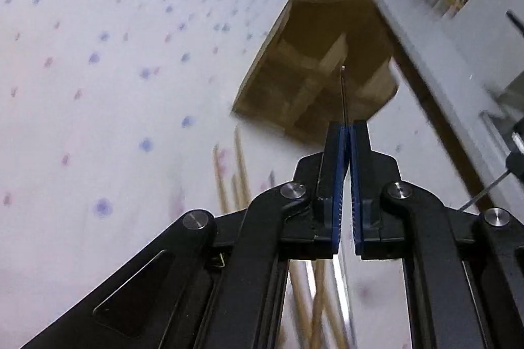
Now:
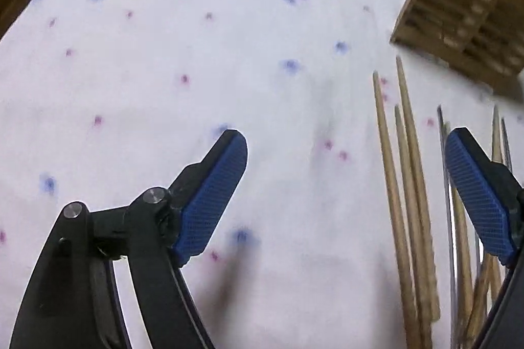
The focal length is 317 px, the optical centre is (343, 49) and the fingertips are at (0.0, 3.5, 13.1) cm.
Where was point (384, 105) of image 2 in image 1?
[222, 174]
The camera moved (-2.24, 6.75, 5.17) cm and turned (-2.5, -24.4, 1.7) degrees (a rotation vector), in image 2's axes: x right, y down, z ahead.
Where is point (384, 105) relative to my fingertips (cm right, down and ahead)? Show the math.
In image 1: (222, 174)
Lens distortion: too large to triangulate
Estimated depth ≈ 26.0 cm
Right of the camera = (x − centre x) × depth / focal length = (384 − 343) × 26.0 / 317 = 3.4 cm
Down from the camera = (y − centre y) × depth / focal length = (105 − 49) × 26.0 / 317 = 4.6 cm
Offset = (right, down, depth) − fingertips = (3.4, 4.6, 26.0) − (0.0, 3.5, 13.1) = (3.4, 1.1, 12.9) cm
Between the fingers? no
